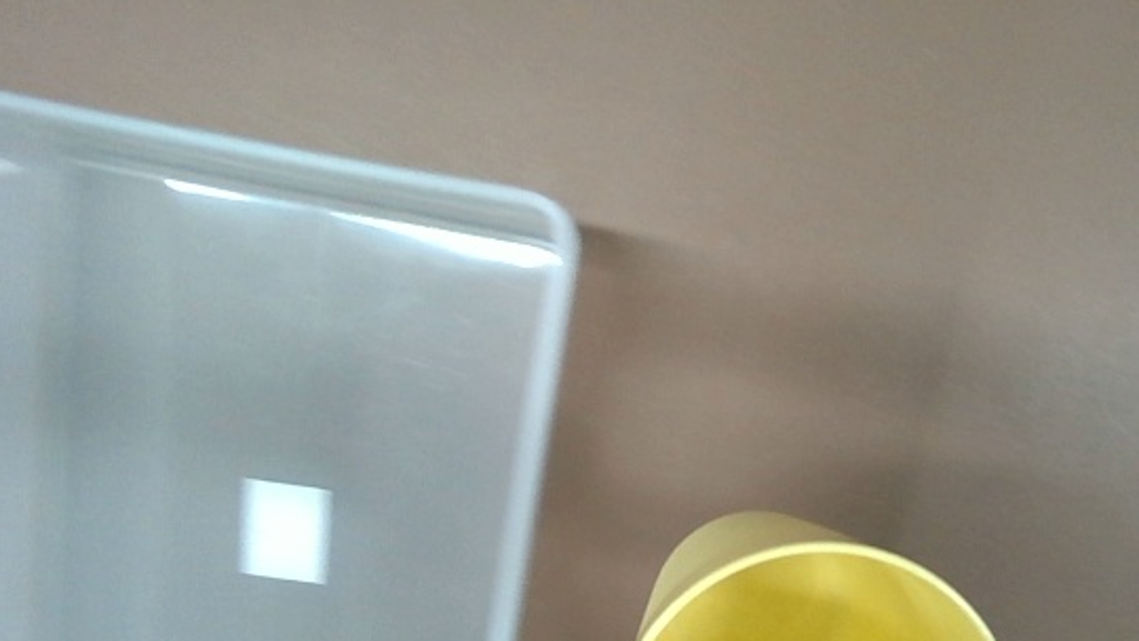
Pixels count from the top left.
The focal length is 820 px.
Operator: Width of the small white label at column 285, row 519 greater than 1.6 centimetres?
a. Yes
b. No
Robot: a. Yes
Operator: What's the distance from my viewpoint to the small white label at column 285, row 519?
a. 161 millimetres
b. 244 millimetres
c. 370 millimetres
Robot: c. 370 millimetres
